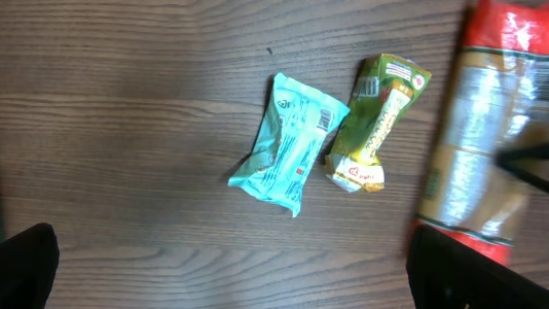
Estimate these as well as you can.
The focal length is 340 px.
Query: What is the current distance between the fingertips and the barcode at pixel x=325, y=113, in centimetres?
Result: From the fingertips, the distance to the barcode at pixel x=325, y=113 comes to 25.7 cm.
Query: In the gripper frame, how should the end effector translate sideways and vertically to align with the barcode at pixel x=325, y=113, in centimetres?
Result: The alignment correction needed for the barcode at pixel x=325, y=113 in the tool frame is 9.6 cm right and 6.3 cm down.
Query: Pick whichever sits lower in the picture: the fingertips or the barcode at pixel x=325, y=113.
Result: The fingertips are lower in the picture.
